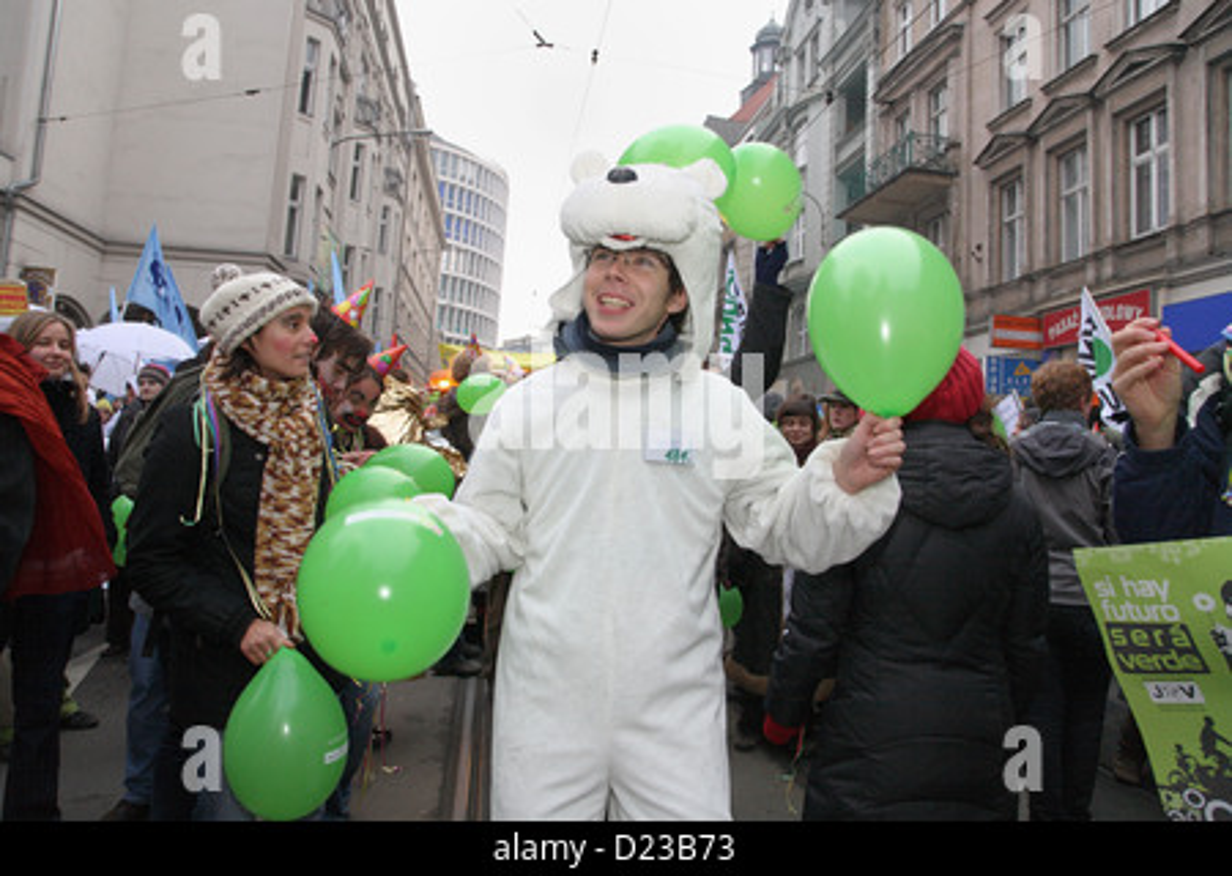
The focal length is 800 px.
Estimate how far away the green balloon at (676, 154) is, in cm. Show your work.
Endpoints: (623, 151), (734, 173)
True size: about 36.3 cm
Size in pixels = sqrt((734 - 623)^2 + (173 - 151)^2) = 113 px
Distance = focal length * true size / size in pixels = 800 * 36.3 / 113 = 257.0 cm
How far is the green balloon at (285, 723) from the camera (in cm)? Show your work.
Endpoints: (285, 647), (285, 820)
True size: about 39.5 cm
Size in pixels = 820 - 647 = 173 px
Distance = focal length * true size / size in pixels = 800 * 39.5 / 173 = 182.7 cm
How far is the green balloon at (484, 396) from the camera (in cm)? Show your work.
Endpoints: (493, 374), (465, 413)
True size: about 31.6 cm
Size in pixels = sqrt((493 - 465)^2 + (413 - 374)^2) = 48 px
Distance = focal length * true size / size in pixels = 800 * 31.6 / 48 = 526.7 cm
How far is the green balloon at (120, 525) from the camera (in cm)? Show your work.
Endpoints: (125, 495), (115, 564)
True size: about 33.5 cm
Size in pixels = sqrt((125 - 115)^2 + (564 - 495)^2) = 70 px
Distance = focal length * true size / size in pixels = 800 * 33.5 / 70 = 382.9 cm
